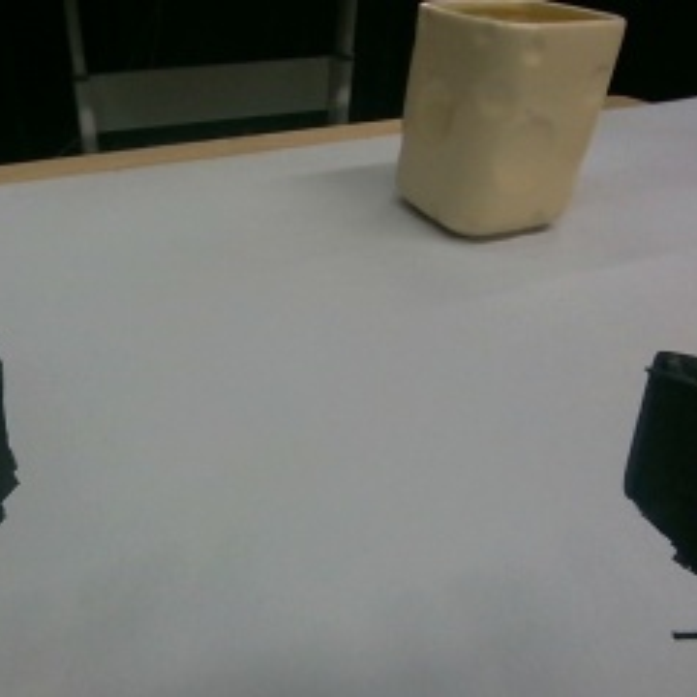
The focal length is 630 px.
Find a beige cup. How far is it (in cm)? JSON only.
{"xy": [512, 59], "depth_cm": 29.4}
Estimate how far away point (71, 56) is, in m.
1.571
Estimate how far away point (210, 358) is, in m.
0.262
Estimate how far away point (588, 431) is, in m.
0.230
